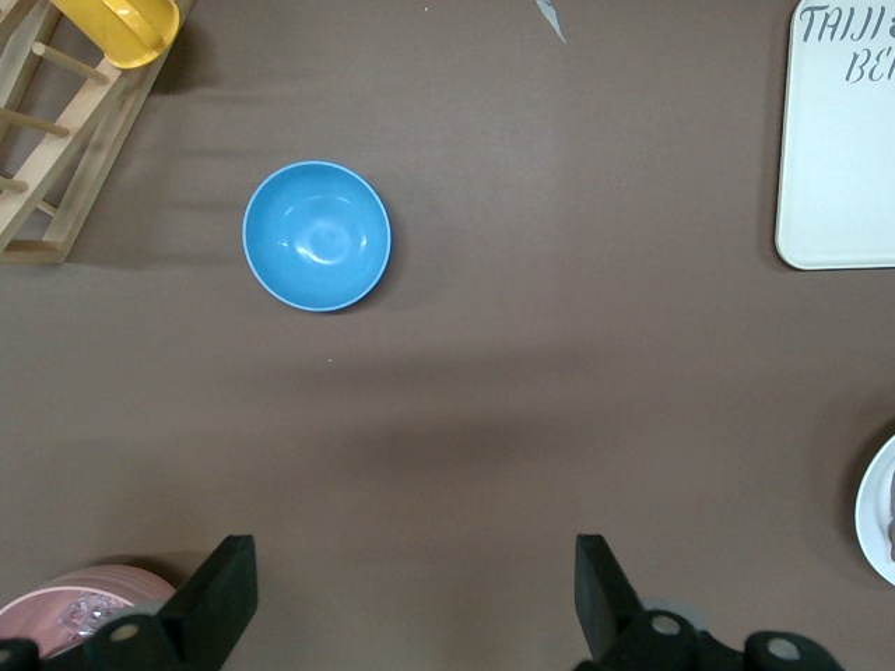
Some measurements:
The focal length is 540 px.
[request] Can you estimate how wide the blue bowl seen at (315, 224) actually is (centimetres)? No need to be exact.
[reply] 14 cm or so.
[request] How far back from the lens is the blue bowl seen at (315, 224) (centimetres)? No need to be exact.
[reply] Close to 53 cm.
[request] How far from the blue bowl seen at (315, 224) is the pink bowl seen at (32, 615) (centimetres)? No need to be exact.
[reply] Best guess: 52 cm.
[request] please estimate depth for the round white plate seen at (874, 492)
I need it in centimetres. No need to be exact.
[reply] 57 cm from the camera.
